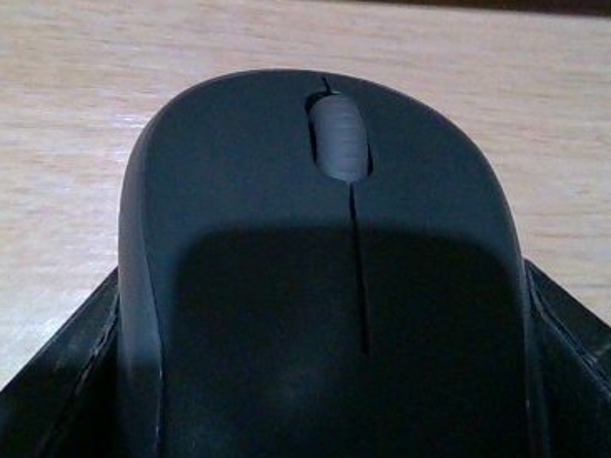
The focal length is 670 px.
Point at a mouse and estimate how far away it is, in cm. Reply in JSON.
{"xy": [327, 368], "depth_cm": 7.6}
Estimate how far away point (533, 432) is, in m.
0.08
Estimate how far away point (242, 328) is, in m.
0.08
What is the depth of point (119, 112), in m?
0.14
